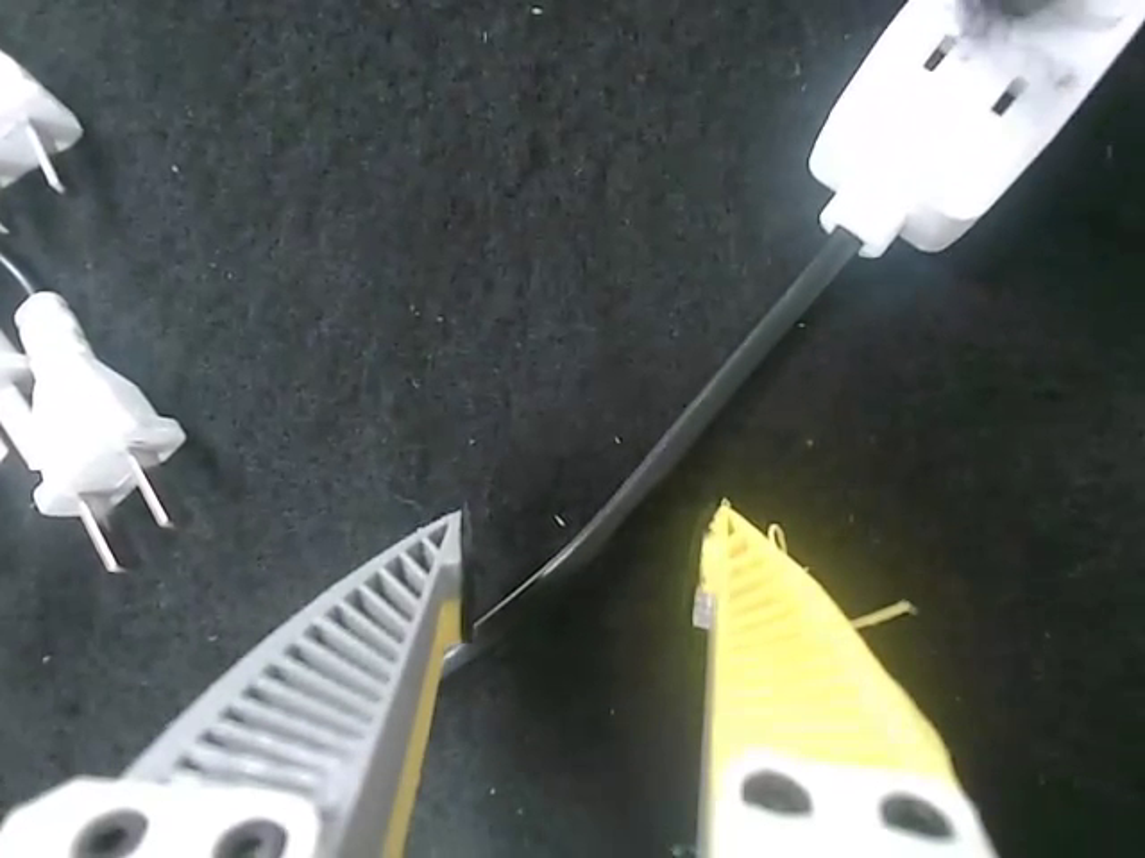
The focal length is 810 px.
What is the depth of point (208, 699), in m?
0.09
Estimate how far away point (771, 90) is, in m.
0.14
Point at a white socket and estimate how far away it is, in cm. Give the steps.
Pixel: (949, 117)
Edge pixels: (883, 34), (1035, 156)
Span in the image = √((1035 - 883)² + (156 - 34)²) = 195 px
True span ≈ 3.1 cm
Depth = focal length × true span / span in the image = 810 × 3.1 / 195 = 12.9 cm
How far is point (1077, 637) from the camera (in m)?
0.12
